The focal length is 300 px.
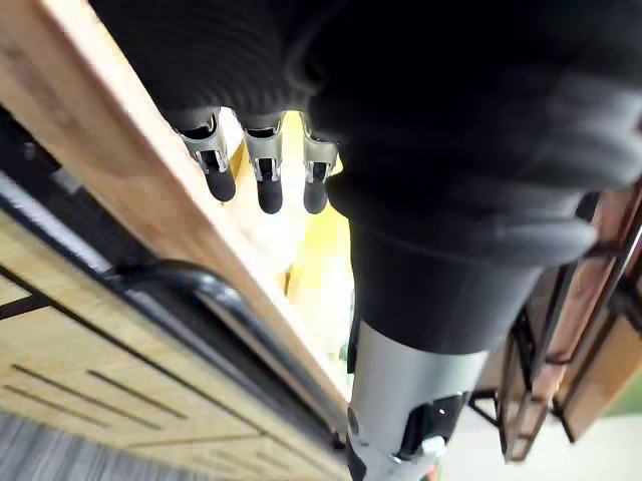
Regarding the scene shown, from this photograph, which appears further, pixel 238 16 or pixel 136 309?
pixel 136 309

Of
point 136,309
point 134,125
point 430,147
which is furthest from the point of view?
point 136,309

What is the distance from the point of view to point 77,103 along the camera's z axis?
0.400 ft

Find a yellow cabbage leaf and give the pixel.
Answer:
[321,271]

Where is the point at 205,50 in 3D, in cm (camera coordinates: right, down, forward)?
(-2.6, -4.2, 6.4)

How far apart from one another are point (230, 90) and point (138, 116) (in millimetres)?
80

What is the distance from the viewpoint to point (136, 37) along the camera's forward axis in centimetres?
6.5

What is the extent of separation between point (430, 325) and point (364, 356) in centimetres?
2.3

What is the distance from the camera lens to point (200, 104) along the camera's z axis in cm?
8.0

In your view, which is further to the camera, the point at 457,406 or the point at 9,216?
the point at 9,216

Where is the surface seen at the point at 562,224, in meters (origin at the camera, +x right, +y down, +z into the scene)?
(0.045, -0.005, 0.058)

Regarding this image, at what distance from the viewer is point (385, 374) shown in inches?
2.94

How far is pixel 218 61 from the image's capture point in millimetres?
66

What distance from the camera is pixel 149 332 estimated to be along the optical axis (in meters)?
0.206

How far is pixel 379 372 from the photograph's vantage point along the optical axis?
0.249ft

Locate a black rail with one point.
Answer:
(200, 285)

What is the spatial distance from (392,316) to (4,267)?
0.781 ft

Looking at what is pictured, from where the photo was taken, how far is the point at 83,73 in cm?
11.3

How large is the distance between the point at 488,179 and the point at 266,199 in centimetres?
14.0
